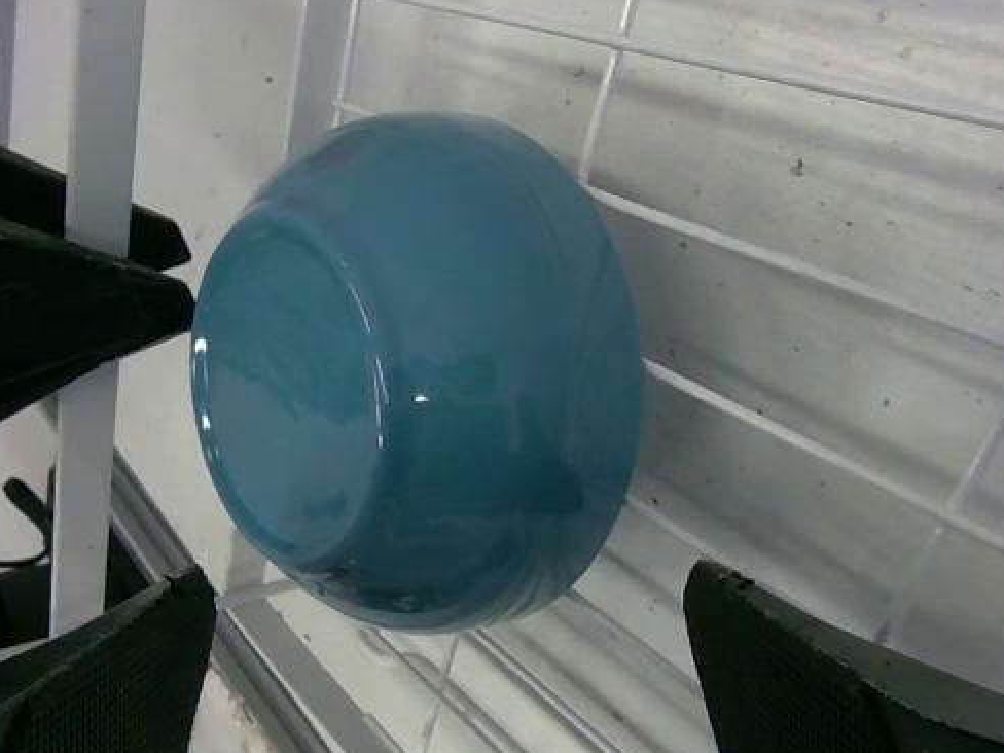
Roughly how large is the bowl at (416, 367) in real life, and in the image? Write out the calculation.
Actual size ~ 10.1 cm
Edge pixels: (417, 116), (417, 630)
Apparent size = 630 - 116 = 514 px
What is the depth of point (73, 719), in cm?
9.3
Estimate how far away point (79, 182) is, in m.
0.175
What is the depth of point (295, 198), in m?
0.151
